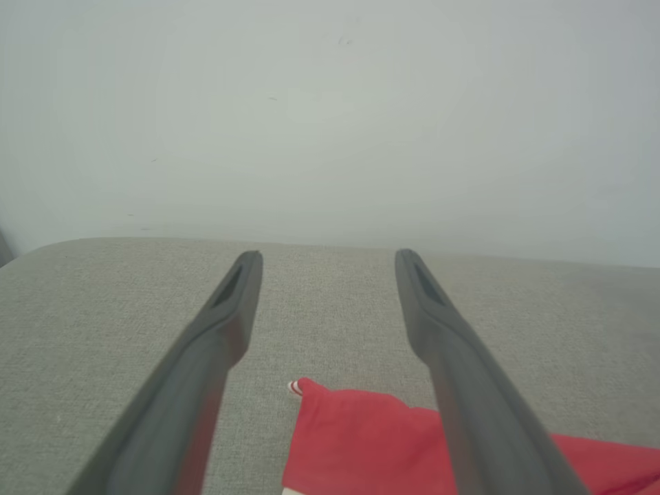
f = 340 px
Question: Checking: how far is the spot at (108, 293) from the pale wall at (343, 103)? I need it in mm.
Answer: 420

Question: How far is the spot at (111, 333) from me, looking through this camera? I need it in mm.
Answer: 298

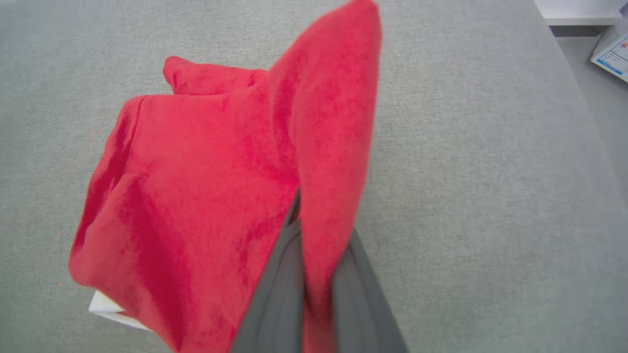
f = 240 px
Question: Checking: how far is the spot at (494, 167) from the red fabric at (196, 196)? I need it in mm.
Answer: 226

Question: How far is the red fabric at (196, 196) from me, looking through this camera? I need it in mm.
Answer: 163

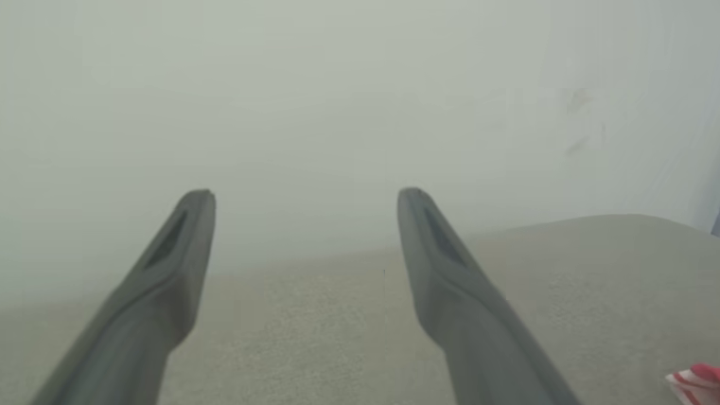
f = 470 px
Question: Checking: how far is the spot at (646, 59) from the spot at (535, 221)? I need it in mm.
Answer: 324

Question: How far is the spot at (360, 123) from me, looking through this camera? I need it in mm.
Answer: 598

